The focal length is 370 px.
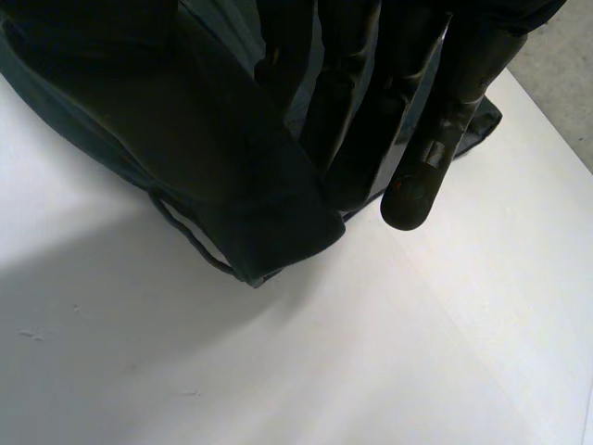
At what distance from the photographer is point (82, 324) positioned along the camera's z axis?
139 millimetres

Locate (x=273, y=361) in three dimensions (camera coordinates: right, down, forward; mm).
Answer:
(-9, 66, 171)

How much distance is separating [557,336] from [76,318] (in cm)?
36.1

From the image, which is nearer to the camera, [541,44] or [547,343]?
[547,343]

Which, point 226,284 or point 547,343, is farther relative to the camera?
point 547,343

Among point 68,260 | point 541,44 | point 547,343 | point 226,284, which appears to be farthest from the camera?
point 541,44

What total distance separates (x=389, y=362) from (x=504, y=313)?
0.138 m

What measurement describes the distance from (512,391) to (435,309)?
0.265 ft

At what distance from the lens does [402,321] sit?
22.5 centimetres

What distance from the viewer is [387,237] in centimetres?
25.4

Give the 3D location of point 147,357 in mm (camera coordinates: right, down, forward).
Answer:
(-58, 55, 145)

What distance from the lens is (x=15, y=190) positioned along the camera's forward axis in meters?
0.149

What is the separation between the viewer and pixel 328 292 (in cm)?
20.6

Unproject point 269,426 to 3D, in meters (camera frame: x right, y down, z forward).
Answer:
(-0.010, 0.089, 0.156)

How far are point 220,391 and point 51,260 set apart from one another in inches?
3.42

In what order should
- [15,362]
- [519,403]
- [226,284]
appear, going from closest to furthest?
[15,362] < [226,284] < [519,403]

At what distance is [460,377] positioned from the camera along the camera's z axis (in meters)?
0.229

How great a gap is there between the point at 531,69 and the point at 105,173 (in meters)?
0.698

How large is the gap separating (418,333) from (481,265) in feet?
0.361

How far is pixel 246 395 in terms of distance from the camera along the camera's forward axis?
0.158m

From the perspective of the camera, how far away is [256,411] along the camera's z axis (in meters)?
0.157

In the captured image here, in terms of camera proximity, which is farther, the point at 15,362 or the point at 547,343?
the point at 547,343

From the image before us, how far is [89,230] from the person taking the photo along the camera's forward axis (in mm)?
156
